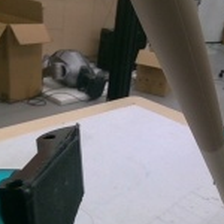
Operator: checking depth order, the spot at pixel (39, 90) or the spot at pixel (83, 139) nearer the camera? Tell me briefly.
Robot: Pretty sure it's the spot at pixel (83, 139).
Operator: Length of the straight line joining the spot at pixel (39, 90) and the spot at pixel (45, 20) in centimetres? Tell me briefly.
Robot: The distance is about 81 centimetres.
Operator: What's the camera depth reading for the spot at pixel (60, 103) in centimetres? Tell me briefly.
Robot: It's roughly 238 centimetres from the lens.
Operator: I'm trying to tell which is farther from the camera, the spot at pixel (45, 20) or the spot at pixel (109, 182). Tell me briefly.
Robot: The spot at pixel (45, 20) is deeper.
